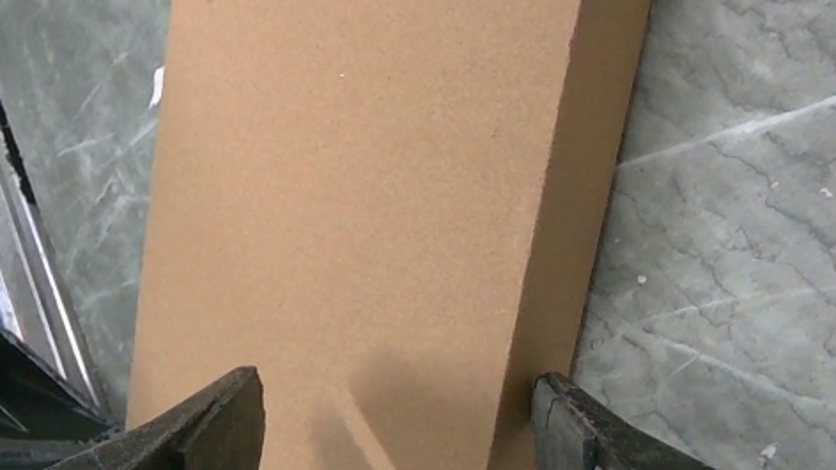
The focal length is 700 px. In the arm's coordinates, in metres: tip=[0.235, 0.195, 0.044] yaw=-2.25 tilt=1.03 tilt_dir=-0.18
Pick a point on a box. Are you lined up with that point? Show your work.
Box: pixel (404, 54)
Going straight down, the gripper lands at: (416, 375)
Error right in the image ≈ -0.003 m
Error up in the image ≈ 0.069 m
Image right, in the arm's axes = (cos(yaw), sin(yaw)) = (cos(-2.25), sin(-2.25)) = (-0.628, -0.778)
Image up, in the arm's axes = (-sin(yaw), cos(yaw)) = (0.778, -0.628)
Move = error right · image right + error up · image up = -0.003 · (-0.628, -0.778) + 0.069 · (0.778, -0.628) = (0.056, -0.041) m
Target = tip + move = (0.235, 0.195) + (0.056, -0.041) = (0.291, 0.154) m
Length of the move = √(0.056² + (-0.041)²) = 0.069 m
Lined up (within 0.02 m)? 0.069 ≥ 0.02, so no
